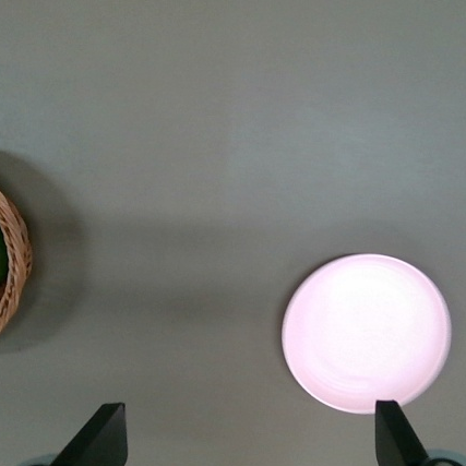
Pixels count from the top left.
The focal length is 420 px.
Hit the pink plate seen at (367, 332) sideways toward the farthest side edge of the frame. Which way is that, left or right? -> Left.
If you stood where the camera is, facing the same way, which way, right or left, would you turn your head to look straight at the pink plate seen at (367, 332)? -> Right.
